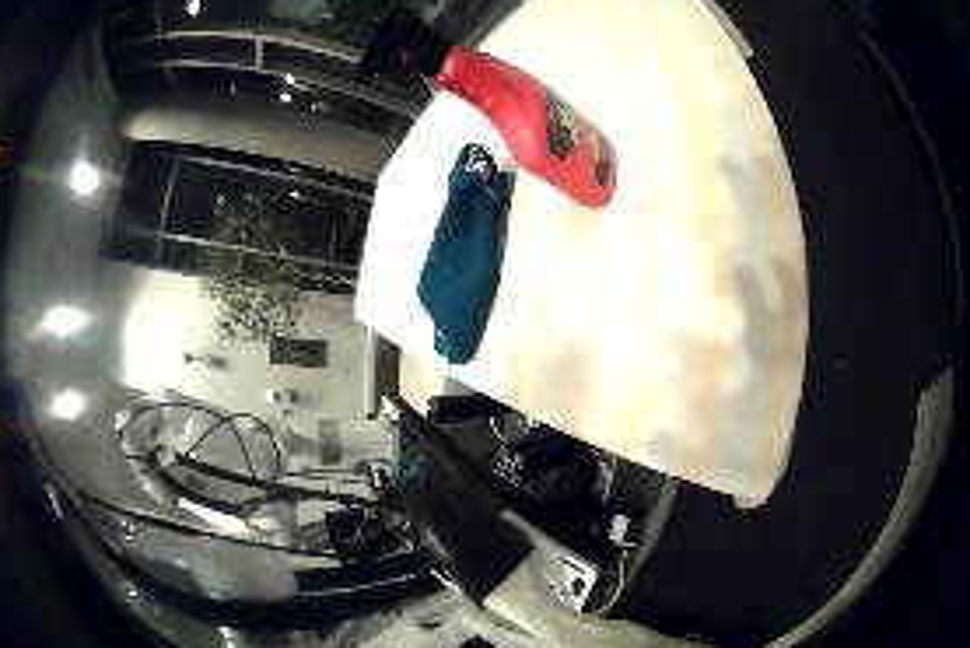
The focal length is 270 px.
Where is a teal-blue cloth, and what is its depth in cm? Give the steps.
Pixel: (456, 288)
Edges: (431, 246), (499, 263)
Size in pixels = sqrt((499 - 431)^2 + (263 - 246)^2) = 70 px
Real size: about 10.9 cm
Depth = focal length * real size / size in pixels = 270 * 10.9 / 70 = 42.0 cm
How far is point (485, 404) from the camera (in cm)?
57.0
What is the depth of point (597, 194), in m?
0.269
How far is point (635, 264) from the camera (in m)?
0.251
